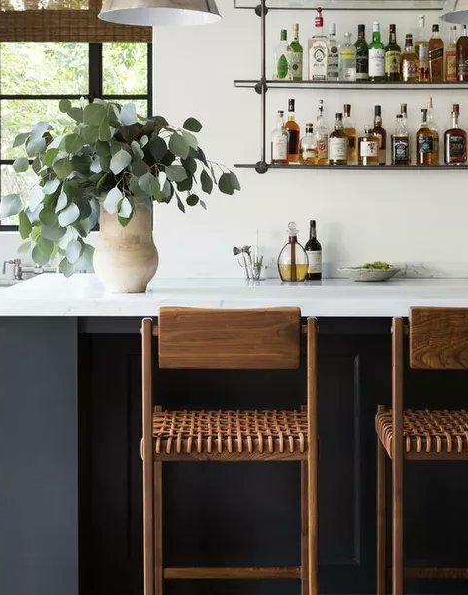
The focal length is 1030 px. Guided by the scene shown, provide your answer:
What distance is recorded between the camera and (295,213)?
473 cm

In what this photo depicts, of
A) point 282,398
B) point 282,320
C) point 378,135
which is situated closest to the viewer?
point 282,320

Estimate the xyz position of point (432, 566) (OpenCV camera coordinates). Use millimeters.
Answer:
(566, 767, 2928)

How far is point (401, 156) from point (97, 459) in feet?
7.51

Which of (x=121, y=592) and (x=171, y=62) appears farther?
(x=171, y=62)

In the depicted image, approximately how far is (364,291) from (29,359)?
0.97 meters

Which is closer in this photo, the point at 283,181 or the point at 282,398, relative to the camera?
the point at 282,398

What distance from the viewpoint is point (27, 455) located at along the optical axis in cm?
267

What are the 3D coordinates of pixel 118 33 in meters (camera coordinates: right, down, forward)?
(-0.59, -1.34, 5.19)

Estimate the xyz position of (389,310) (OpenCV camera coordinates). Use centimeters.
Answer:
(39, 3, 261)

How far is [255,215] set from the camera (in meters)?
4.73

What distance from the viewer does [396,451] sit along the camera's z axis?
2433 millimetres

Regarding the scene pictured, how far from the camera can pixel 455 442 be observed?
243cm

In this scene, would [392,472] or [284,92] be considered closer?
[392,472]

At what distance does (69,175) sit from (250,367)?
75cm

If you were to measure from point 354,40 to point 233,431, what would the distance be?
8.86ft

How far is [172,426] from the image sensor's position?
253cm

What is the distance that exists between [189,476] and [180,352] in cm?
68

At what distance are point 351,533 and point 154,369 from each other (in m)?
0.73

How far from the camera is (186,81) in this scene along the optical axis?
4.68m

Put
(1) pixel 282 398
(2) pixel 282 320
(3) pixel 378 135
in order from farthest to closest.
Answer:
(3) pixel 378 135 > (1) pixel 282 398 > (2) pixel 282 320

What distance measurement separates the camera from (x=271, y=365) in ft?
7.77

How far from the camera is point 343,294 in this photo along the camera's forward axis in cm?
282
